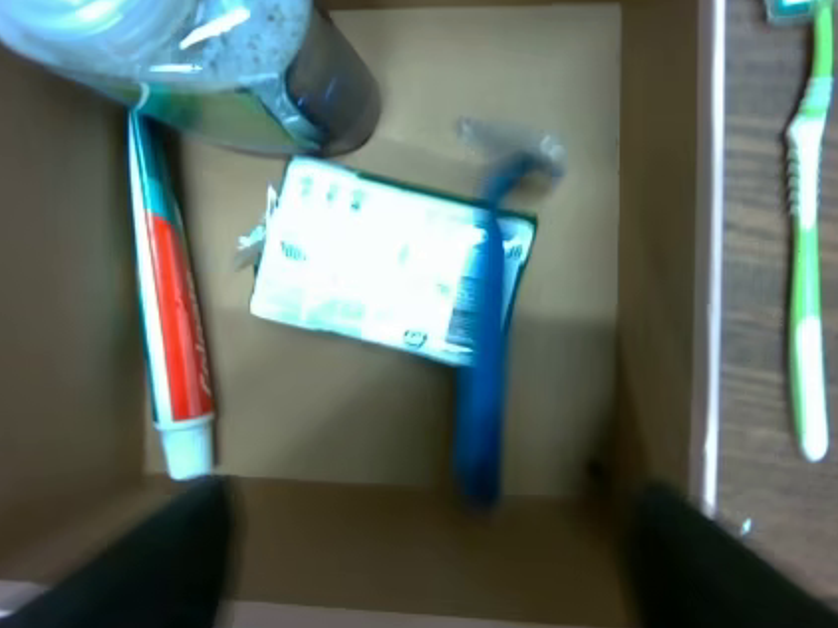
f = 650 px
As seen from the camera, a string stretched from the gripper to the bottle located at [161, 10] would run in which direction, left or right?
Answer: Left.
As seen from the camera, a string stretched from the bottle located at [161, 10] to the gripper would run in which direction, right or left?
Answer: Right.
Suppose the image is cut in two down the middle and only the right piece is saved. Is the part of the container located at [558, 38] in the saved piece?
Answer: Yes.
